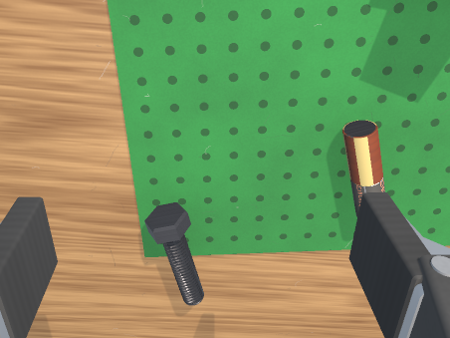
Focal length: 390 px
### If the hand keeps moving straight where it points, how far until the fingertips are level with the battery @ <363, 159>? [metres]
0.067 metres.

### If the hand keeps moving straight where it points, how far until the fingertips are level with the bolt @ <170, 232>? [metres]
0.062 metres.

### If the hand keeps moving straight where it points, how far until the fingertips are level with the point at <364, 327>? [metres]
0.084 metres.

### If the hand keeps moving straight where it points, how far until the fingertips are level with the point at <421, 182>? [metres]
0.081 metres.

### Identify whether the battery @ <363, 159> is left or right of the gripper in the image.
Right.

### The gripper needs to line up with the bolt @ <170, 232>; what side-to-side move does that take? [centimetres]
Left: 1.4 centimetres.

